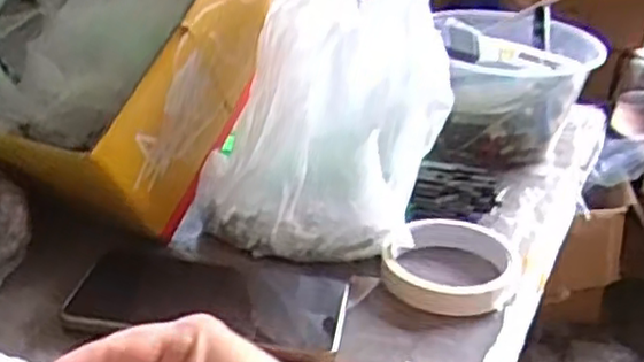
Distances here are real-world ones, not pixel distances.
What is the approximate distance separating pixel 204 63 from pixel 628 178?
4.266ft

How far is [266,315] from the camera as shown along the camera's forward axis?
0.66 m

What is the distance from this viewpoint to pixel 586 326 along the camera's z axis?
164.0 cm

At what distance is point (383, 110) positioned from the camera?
591mm

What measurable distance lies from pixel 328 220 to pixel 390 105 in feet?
0.35

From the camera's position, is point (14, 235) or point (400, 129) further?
point (400, 129)

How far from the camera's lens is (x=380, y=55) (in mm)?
586

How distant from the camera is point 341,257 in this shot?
54.6 centimetres

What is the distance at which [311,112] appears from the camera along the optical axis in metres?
0.57

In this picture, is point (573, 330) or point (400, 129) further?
point (573, 330)

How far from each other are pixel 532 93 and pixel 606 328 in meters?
1.12

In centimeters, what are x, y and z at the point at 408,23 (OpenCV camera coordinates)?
(6.2, -11.3, 59.6)

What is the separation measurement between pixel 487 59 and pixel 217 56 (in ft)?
0.78

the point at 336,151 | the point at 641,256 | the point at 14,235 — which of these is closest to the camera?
the point at 14,235

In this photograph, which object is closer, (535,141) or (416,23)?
(416,23)

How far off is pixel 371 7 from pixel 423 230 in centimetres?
15.7

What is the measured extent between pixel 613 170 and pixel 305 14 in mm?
1204

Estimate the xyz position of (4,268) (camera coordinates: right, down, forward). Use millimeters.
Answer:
(-203, 56, 517)

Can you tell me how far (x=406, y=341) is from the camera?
1.584 feet

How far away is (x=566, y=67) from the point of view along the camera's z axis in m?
0.66

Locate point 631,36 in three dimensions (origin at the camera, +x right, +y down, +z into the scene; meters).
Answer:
(0.711, -0.331, 1.916)

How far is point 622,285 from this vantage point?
1609 millimetres

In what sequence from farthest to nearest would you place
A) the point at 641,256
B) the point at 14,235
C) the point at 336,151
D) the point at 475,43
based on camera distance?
the point at 641,256 > the point at 475,43 > the point at 336,151 > the point at 14,235
